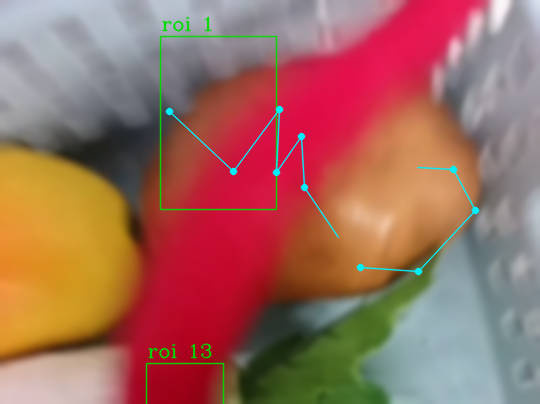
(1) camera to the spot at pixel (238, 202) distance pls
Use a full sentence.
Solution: Relative to the camera, the spot at pixel (238, 202) sits at a depth of 0.121 m.
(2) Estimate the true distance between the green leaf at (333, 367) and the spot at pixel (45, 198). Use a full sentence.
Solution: A string stretched from the green leaf at (333, 367) to the spot at pixel (45, 198) would measure 0.088 m.
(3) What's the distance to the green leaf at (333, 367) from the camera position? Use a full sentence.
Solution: The camera's distance to the green leaf at (333, 367) comes out to 0.142 m.
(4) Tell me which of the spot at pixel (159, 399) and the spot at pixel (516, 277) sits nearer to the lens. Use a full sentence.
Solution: The spot at pixel (159, 399) and the spot at pixel (516, 277) differ in depth, and the closer of them is the spot at pixel (159, 399).
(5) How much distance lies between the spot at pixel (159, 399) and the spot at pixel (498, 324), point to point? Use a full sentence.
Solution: The segment joining the spot at pixel (159, 399) and the spot at pixel (498, 324) has a length of 0.105 m.
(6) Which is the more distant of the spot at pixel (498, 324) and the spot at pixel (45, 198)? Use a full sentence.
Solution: Between the spot at pixel (498, 324) and the spot at pixel (45, 198), the one lying at greater depth is the spot at pixel (498, 324).
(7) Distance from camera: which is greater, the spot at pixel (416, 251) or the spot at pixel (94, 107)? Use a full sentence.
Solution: Of the spot at pixel (416, 251) and the spot at pixel (94, 107), the camera is farther from the spot at pixel (94, 107).
